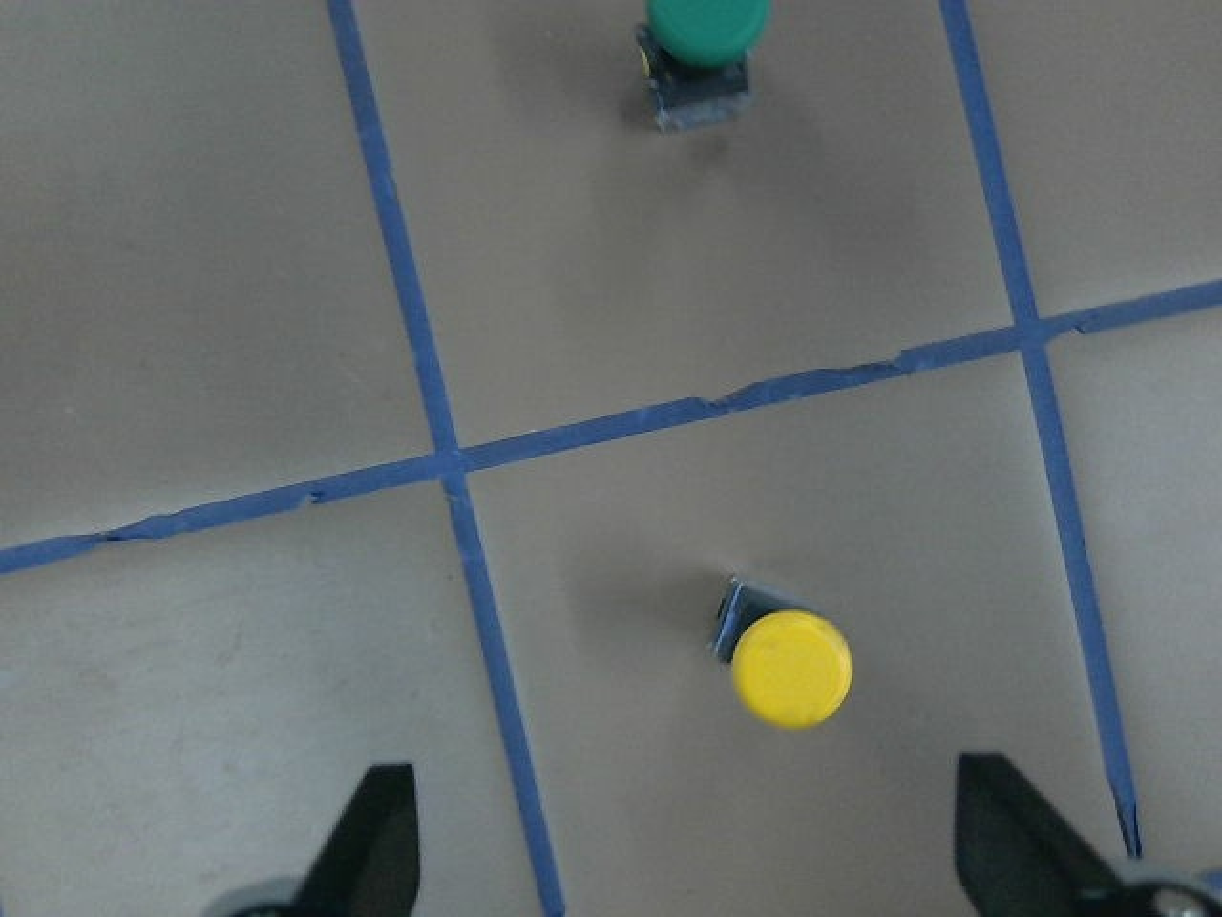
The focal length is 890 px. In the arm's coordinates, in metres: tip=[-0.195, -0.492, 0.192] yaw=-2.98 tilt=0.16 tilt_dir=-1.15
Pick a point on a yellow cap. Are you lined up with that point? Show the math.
Yellow cap: at (791, 663)
Spot straight below the gripper: (667, 620)
Offset right in the picture ≈ 0.039 m
Offset up in the picture ≈ -0.004 m
Picture right, in the arm's axes = (cos(yaw), sin(yaw)) = (cos(-2.98), sin(-2.98)) = (-0.987, -0.161)
Picture up, in the arm's axes = (-sin(yaw), cos(yaw)) = (0.161, -0.987)
Move = offset right * picture right + offset up * picture up = 0.039 * (-0.987, -0.161) + (-0.004) * (0.161, -0.987) = (-0.039, -0.002) m
Target = tip + move = (-0.195, -0.492) + (-0.039, -0.002) = (-0.234, -0.494) m
Length of the move = sqrt((-0.039)^2 + (-0.002)^2) = 0.039 m
Lined up (within 0.02 m)? 0.039 >= 0.02, so no
